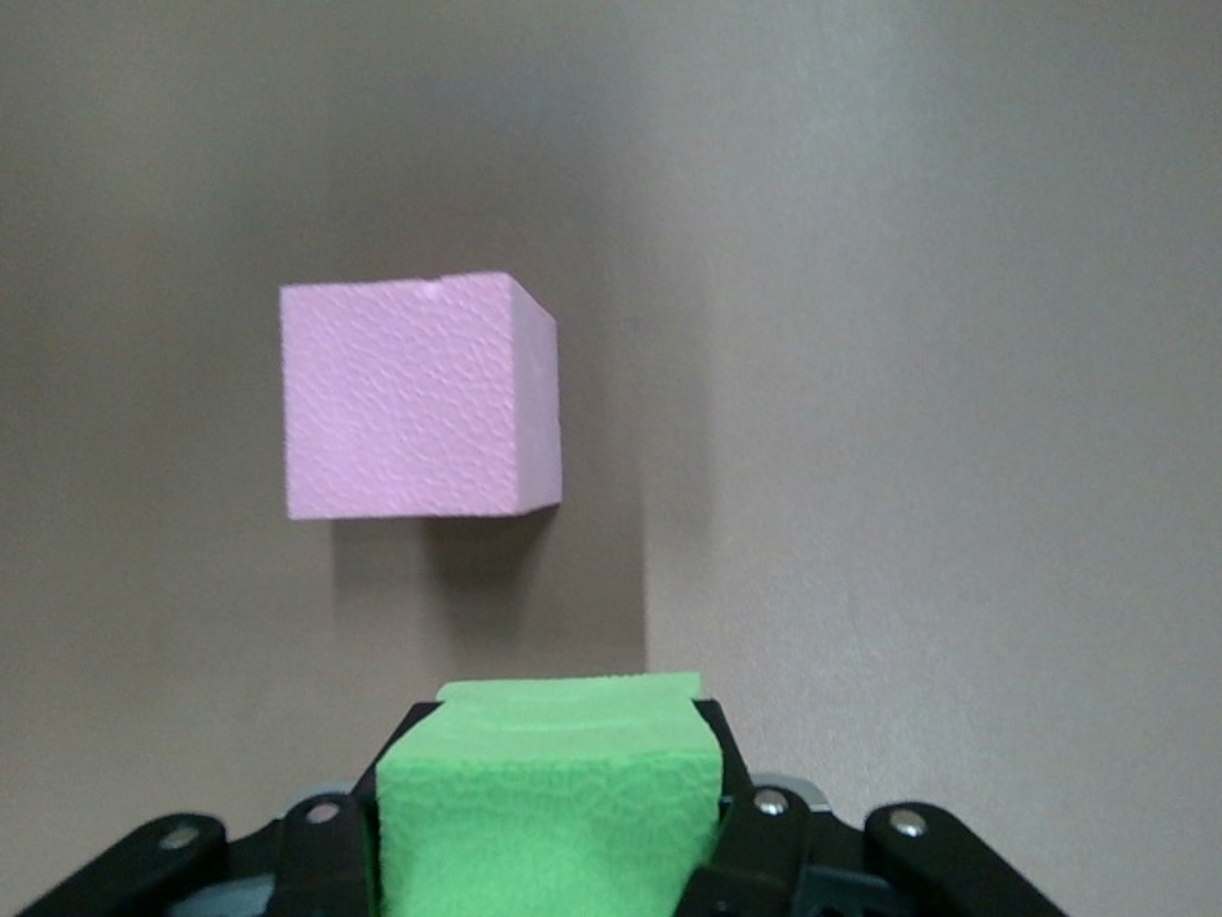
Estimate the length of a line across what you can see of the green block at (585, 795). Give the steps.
Actual size: about 5.4 cm
Edges: (379, 795), (718, 795)
Size in the image = 718 - 379 = 339 px
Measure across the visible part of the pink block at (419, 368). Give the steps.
Actual size: about 5.8 cm
Edges: (417, 281), (425, 514)
Size in the image = sqrt((425 - 417)^2 + (514 - 281)^2) = 233 px
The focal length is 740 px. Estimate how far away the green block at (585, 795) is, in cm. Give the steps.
Distance = focal length * actual size / size in the image = 740 * 5.4 / 339 = 11.8 cm
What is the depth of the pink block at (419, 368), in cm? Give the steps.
Distance = focal length * actual size / size in the image = 740 * 5.8 / 233 = 18.4 cm
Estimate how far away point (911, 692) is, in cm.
23.3
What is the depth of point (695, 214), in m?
0.240
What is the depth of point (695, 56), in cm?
24.1
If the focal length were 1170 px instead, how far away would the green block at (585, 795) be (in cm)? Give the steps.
Distance = focal length * actual size / size in the image = 1170 * 5.4 / 339 = 18.6 cm
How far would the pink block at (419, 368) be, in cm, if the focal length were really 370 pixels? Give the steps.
Distance = focal length * actual size / size in the image = 370 * 5.8 / 233 = 9.2 cm
